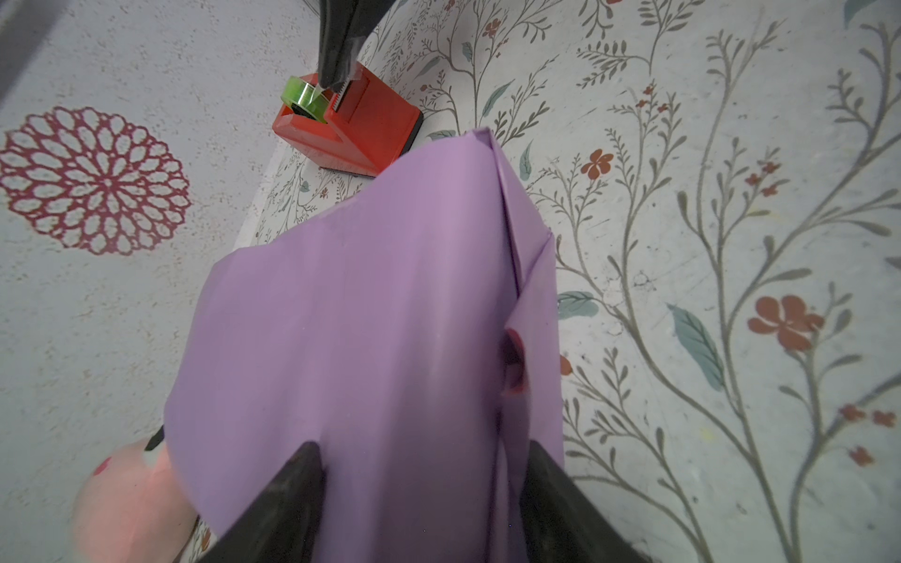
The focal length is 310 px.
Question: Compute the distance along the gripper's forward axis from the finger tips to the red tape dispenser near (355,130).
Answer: 19.5 centimeters

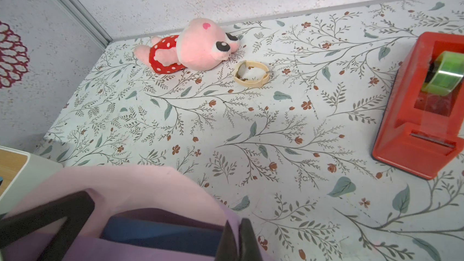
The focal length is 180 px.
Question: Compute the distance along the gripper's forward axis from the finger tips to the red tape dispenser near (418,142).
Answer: 8.9 centimeters

